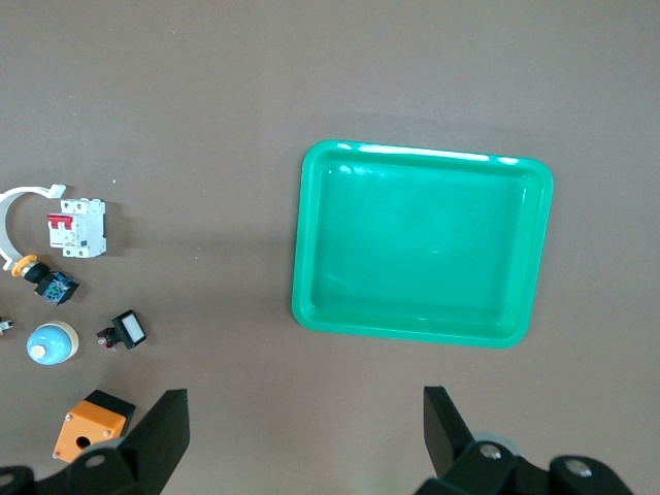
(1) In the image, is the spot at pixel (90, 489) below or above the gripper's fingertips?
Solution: below
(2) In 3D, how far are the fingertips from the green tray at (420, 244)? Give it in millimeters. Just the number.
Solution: 431
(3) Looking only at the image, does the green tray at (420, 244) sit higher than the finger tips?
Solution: yes
